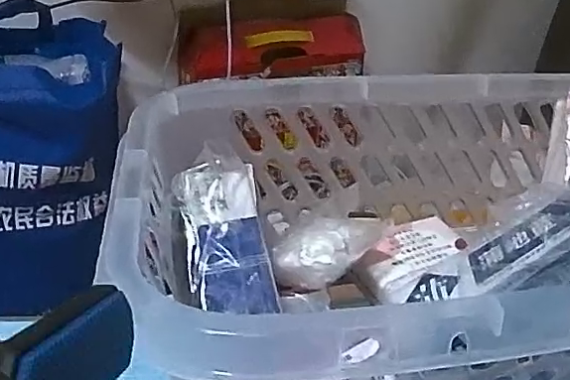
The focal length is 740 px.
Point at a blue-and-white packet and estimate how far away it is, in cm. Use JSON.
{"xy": [227, 238], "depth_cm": 28.8}
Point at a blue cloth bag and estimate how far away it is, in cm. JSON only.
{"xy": [14, 164], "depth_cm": 74.9}
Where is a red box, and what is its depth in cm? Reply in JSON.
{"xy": [272, 45], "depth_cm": 102.5}
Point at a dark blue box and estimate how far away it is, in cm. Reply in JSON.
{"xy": [535, 248], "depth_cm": 22.3}
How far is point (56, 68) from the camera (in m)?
0.78
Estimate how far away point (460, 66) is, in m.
1.29
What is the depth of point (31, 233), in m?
0.79
